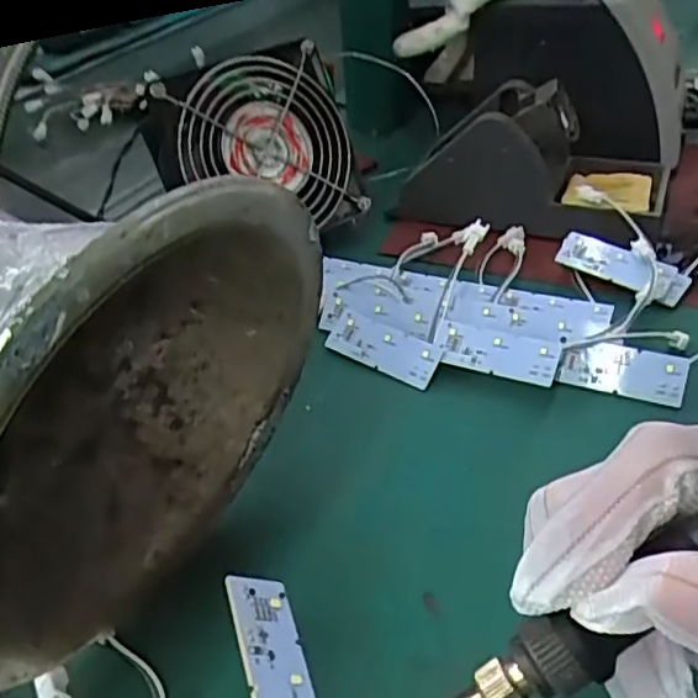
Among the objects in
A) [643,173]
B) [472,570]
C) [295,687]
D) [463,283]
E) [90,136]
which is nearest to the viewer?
[295,687]

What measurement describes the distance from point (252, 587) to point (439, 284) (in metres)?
0.249

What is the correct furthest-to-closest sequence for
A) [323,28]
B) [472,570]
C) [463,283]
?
[323,28], [463,283], [472,570]

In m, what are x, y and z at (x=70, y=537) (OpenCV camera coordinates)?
(-0.105, 0.071, 0.277)

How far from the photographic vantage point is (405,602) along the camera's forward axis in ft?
0.941

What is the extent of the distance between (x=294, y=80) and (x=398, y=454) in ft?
0.856

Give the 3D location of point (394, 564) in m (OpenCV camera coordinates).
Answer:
(0.018, 0.088, 0.300)

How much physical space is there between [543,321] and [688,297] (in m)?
0.096

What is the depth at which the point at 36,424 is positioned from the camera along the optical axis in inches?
11.27

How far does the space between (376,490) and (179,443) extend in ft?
0.299

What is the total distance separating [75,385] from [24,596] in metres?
0.085

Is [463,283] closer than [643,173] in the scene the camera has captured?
Yes

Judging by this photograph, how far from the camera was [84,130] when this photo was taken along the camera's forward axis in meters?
0.749

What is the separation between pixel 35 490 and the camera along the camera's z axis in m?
0.275

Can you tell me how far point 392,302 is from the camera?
42.0cm

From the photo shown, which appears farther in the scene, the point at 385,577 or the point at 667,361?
the point at 667,361

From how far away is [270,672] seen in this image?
8.61 inches

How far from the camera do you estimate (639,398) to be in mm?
362

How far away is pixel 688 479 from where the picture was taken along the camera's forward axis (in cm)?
17.5

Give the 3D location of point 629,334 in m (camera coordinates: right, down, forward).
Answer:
(0.141, -0.007, 0.369)

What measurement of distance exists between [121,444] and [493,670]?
18.1 cm

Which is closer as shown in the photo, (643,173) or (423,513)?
(423,513)

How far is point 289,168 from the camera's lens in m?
0.475
